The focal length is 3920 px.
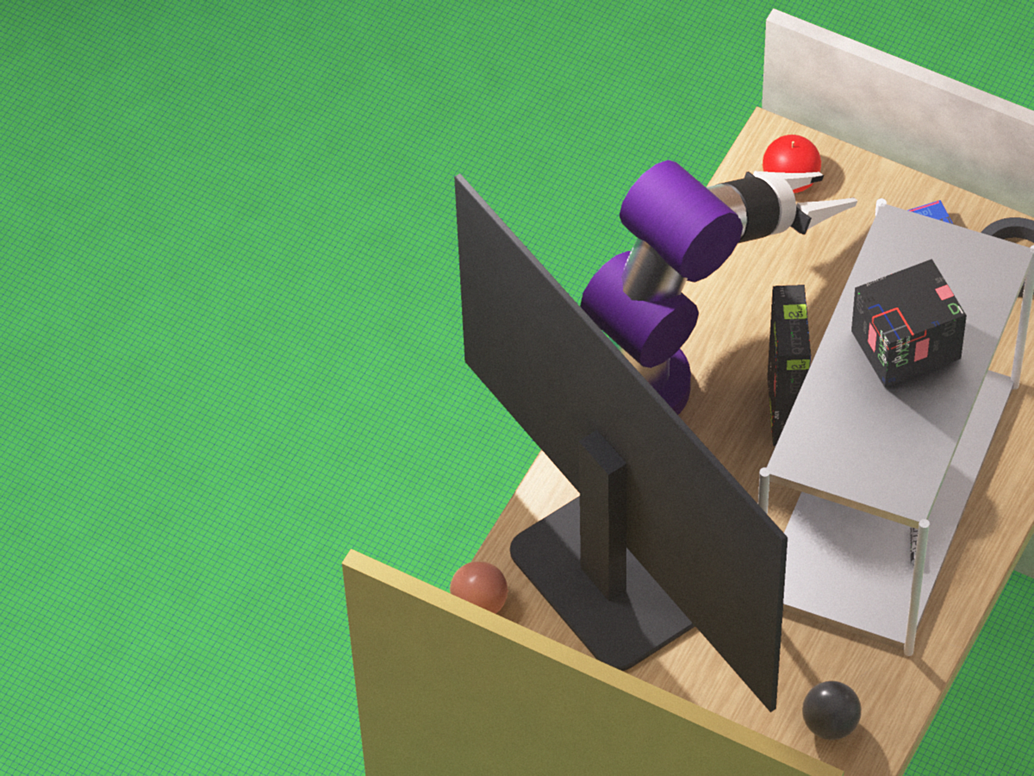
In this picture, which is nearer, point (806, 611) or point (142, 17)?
point (806, 611)

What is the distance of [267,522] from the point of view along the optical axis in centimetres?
562.8

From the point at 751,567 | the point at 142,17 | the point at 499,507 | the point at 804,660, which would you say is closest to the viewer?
the point at 751,567

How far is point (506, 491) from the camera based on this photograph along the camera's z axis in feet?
18.531

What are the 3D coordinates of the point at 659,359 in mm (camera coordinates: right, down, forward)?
(166, -33, 4564)

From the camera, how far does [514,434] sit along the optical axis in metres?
5.704

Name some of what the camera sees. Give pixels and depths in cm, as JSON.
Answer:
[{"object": "ball", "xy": [831, 710], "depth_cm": 437.8}, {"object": "monitor", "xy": [629, 470], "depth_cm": 431.7}]

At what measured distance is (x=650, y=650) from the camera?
4.487 metres

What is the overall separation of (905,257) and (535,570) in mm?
560

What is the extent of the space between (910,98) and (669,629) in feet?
2.561

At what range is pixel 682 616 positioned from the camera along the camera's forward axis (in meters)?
4.511

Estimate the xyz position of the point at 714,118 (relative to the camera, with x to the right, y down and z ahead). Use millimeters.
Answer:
(303, -413, 6019)

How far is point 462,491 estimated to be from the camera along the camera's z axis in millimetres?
5650

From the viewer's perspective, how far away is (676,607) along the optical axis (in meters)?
4.518

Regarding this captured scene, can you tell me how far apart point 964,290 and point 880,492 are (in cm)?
29.1

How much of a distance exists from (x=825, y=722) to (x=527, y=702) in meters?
0.380

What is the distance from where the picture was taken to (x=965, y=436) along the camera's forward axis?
15.202 feet

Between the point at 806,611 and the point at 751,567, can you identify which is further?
the point at 806,611
